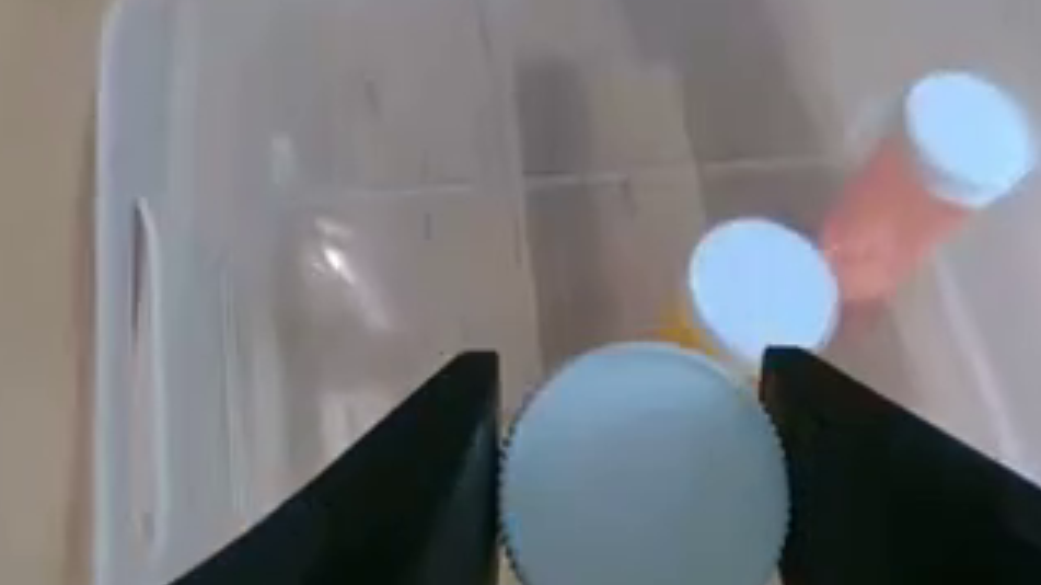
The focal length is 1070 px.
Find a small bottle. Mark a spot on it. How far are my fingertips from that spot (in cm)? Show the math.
Where the fingertips would meet: pixel (646, 393), depth ≈ 10.9 cm
Small bottle: pixel (957, 156), depth ≈ 19.5 cm
Forward = object depth - fingertip depth = 19.5 - 10.9 = 8.6 cm
Right of the fingertips ≈ 6.5 cm
Down from the fingertips ≈ -2.9 cm
Distance = sqrt(forward^2 + right^2 + down^2) = sqrt(8.6^2 + 6.5^2 + (-2.9)^2) = 11.2 cm
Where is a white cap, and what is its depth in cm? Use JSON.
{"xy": [766, 304], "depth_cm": 17.2}
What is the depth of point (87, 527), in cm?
19.4
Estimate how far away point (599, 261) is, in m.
0.234
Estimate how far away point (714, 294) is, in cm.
17.1
